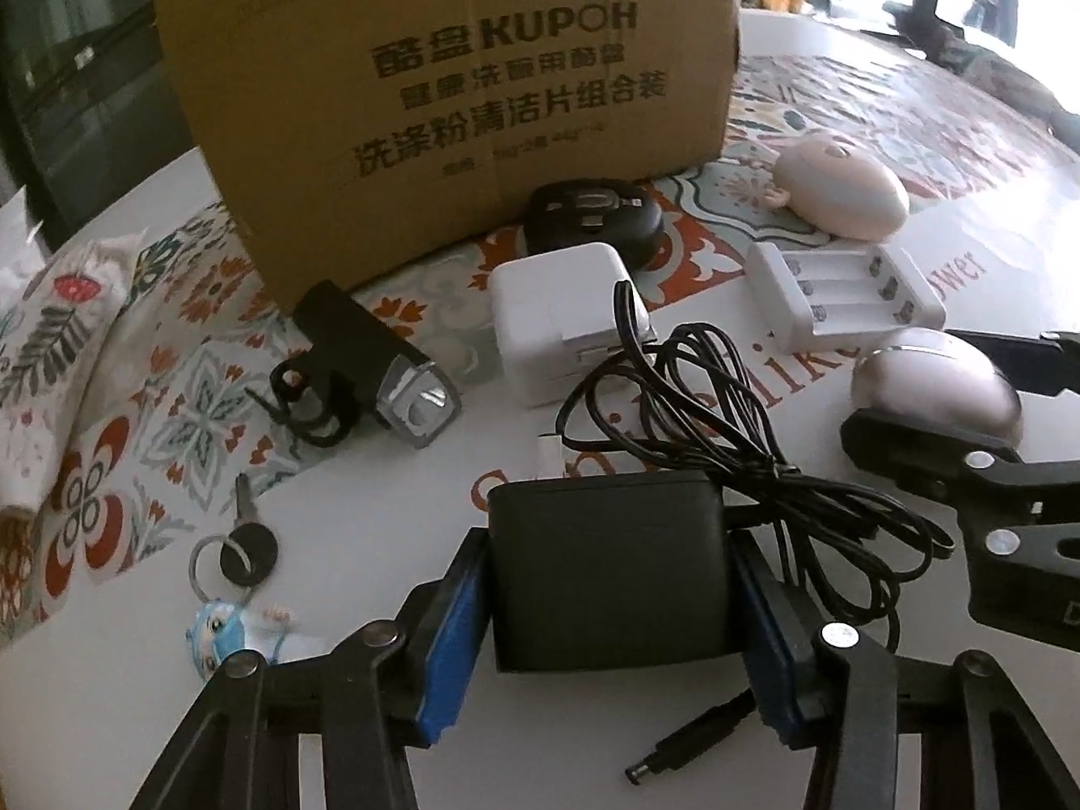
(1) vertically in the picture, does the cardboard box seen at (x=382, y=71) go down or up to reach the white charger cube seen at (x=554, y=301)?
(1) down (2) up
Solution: (1)
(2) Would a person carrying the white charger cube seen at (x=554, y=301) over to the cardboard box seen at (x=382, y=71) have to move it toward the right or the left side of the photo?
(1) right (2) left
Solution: (2)
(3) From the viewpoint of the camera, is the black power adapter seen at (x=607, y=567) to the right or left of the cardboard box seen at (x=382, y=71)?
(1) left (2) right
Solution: (2)
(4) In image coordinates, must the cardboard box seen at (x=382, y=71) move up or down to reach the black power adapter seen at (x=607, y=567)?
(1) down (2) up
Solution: (1)
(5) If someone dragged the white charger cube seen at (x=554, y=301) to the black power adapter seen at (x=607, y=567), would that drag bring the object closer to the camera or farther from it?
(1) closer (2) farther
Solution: (1)
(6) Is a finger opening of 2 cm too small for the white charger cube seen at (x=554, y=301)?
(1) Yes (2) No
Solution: (1)
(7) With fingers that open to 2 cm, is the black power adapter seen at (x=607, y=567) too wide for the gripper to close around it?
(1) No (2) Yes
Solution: (2)
